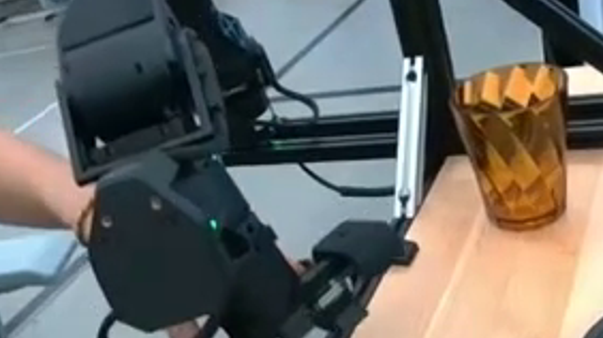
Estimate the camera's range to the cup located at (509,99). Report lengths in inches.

~21.5 in

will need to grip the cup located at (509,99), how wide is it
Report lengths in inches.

~3.0 in

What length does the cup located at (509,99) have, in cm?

~12.9 cm

